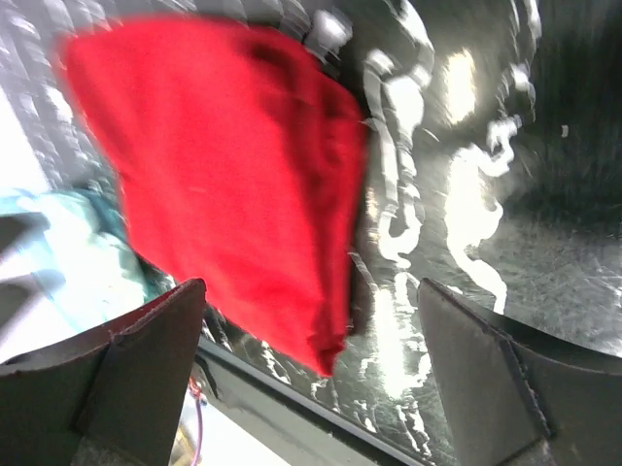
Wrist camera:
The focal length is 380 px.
> Tell me the distance between the camera and the surface at column 390, row 180. Report lengths in cm.
Somewhere near 18.4 cm.
> Tell me how far into the scene the surface at column 155, row 421 sits, measured from the camera. Report lengths in cm.
Looks like 10.1 cm.
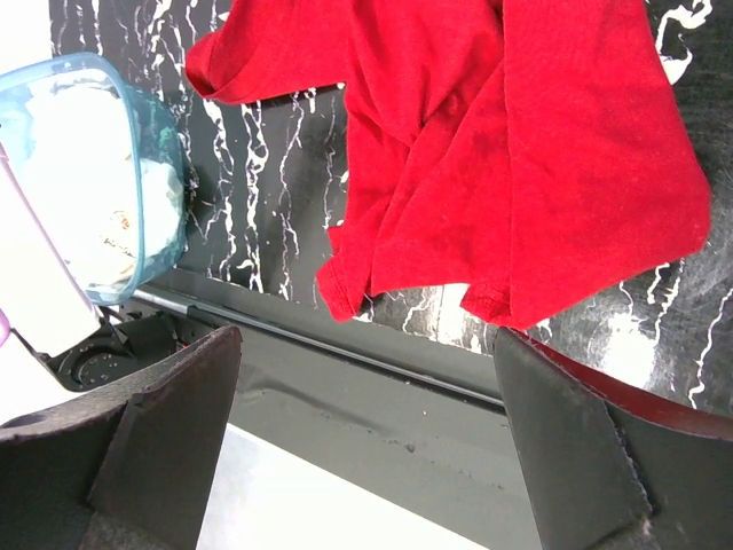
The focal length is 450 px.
> Tell me the distance between the camera and the surface at column 14, row 123. Report lengths in cm.
Somewhere near 56.2 cm.
> Tell me how far into the scene the surface at column 144, row 42 sits, measured from the camera. Report lengths in cm.
Looks like 49.0 cm.
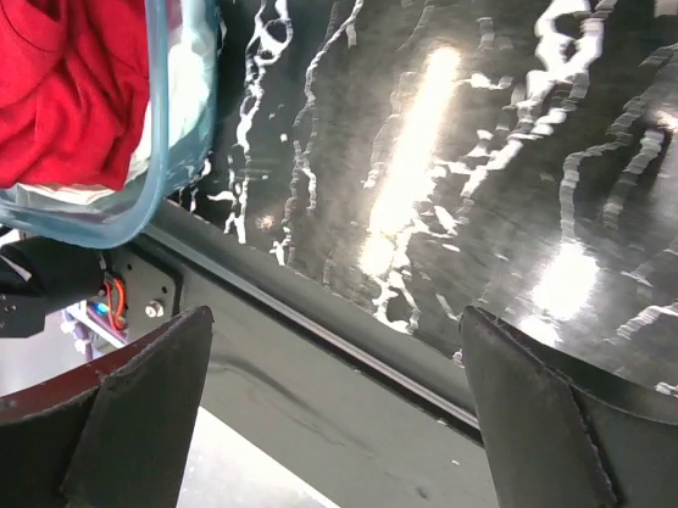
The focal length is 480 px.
> Tell me the distance between the camera and the surface at column 562, row 218. Report lengths in cm.
Somewhere near 23.0 cm.
> Tell me how far into the scene the surface at column 472, row 42 sits, measured from the camera. Report lengths in cm.
Looks like 22.7 cm.
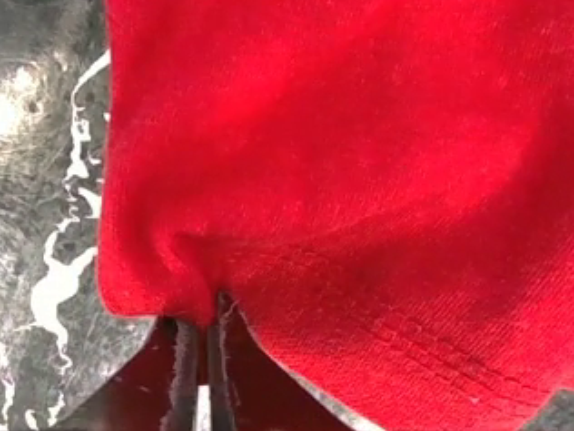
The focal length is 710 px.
> Tell me the distance between the camera and the surface at column 275, row 326. Report lengths in cm.
Somewhere near 13.5 cm.
> Tell me how far into the scene the surface at column 573, row 279 sits, measured from the camera. Report lengths in cm.
Looks like 12.6 cm.
